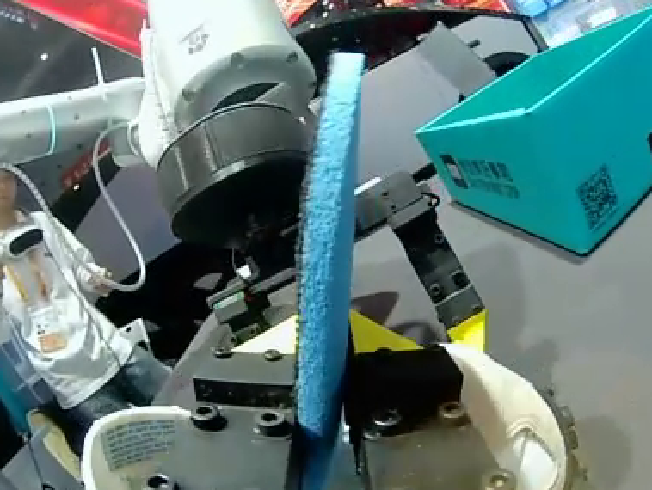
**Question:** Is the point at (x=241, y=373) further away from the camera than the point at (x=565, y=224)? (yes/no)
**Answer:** no

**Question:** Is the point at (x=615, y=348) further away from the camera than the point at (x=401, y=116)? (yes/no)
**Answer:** no

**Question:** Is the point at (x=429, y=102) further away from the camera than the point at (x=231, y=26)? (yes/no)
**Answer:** yes

